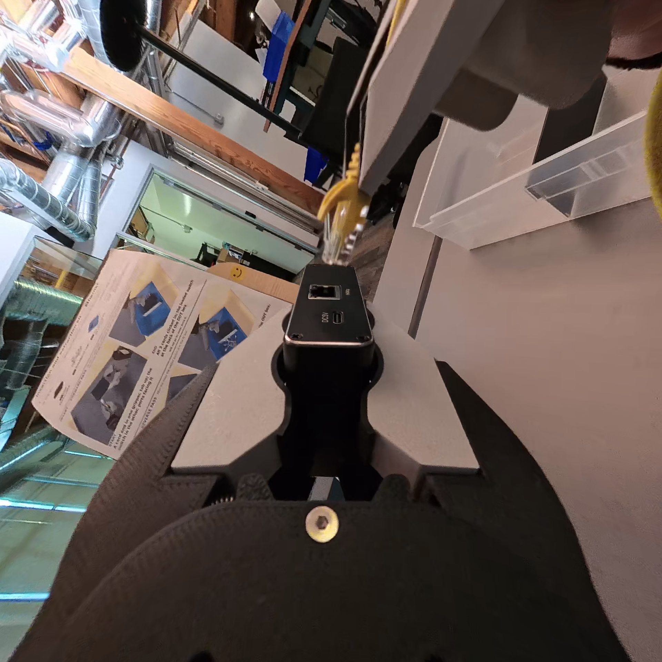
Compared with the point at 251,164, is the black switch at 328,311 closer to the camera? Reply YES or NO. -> YES
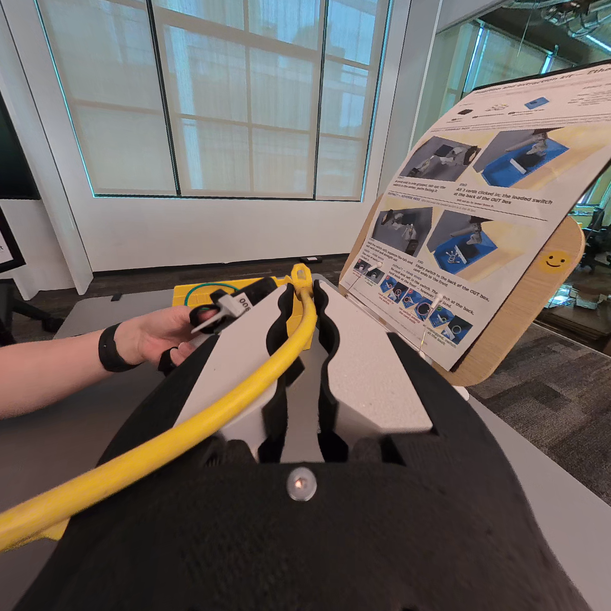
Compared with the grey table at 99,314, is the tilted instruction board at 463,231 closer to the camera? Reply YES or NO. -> YES
